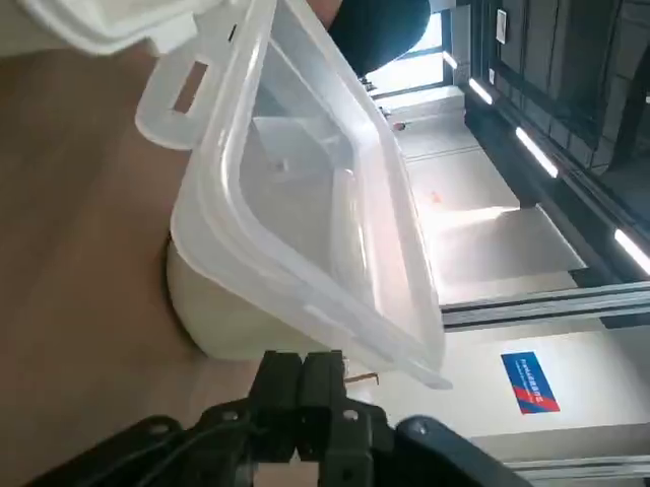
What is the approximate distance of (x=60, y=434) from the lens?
0.179m

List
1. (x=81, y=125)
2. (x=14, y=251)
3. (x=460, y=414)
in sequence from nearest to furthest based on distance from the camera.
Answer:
1. (x=14, y=251)
2. (x=81, y=125)
3. (x=460, y=414)

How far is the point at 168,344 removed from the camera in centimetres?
27.1

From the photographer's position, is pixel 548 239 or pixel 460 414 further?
pixel 548 239

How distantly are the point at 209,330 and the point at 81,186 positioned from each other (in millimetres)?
127

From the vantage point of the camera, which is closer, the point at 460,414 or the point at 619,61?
the point at 460,414

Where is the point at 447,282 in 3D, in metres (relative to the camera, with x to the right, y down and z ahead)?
(1.469, 0.430, 4.839)

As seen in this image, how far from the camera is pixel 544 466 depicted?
3.981 feet

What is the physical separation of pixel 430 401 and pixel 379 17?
3.264m

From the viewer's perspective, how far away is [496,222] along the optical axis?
5.335 meters

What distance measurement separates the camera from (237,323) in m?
0.280

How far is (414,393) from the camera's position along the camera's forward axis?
3.423 m

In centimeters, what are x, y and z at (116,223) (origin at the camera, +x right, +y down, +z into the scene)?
(-12.9, -1.5, 23.9)

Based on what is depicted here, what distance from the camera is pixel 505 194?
5.664 meters

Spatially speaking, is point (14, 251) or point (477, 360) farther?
point (477, 360)

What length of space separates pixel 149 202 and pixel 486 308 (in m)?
0.614

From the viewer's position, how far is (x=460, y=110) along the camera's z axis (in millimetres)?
6494

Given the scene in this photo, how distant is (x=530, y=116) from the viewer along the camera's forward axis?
5.390m

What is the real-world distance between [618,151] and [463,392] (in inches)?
118.61

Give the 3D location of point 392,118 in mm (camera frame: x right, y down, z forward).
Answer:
(1100, -2217, 6701)

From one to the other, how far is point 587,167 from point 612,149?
0.393 meters

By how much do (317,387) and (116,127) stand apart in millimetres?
225

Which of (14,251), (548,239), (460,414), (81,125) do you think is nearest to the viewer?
(14,251)
